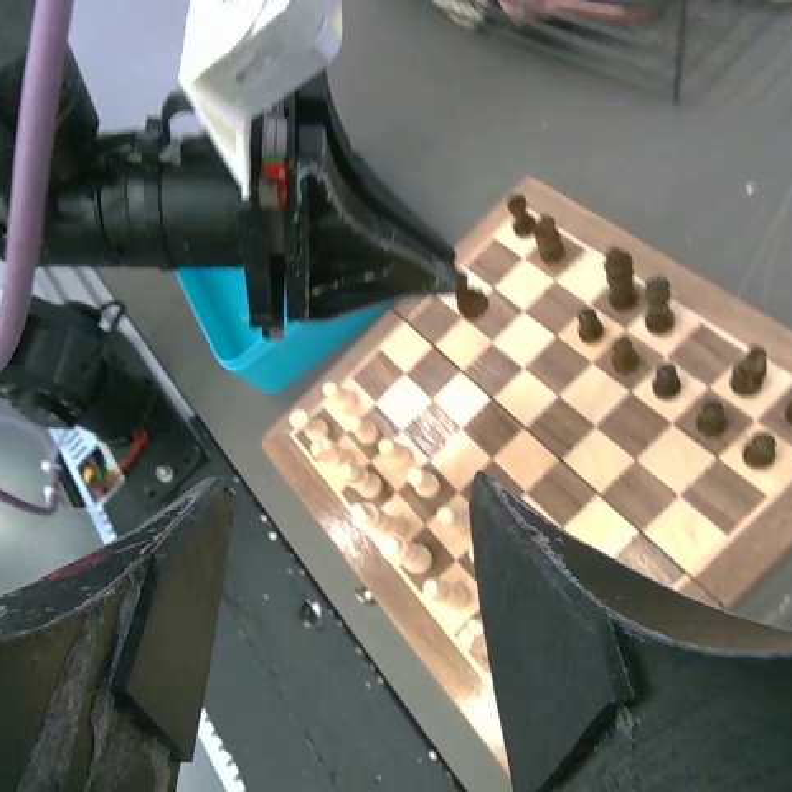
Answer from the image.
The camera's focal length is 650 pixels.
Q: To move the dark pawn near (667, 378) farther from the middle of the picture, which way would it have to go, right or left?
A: right
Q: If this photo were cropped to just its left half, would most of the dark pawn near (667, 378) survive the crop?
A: no
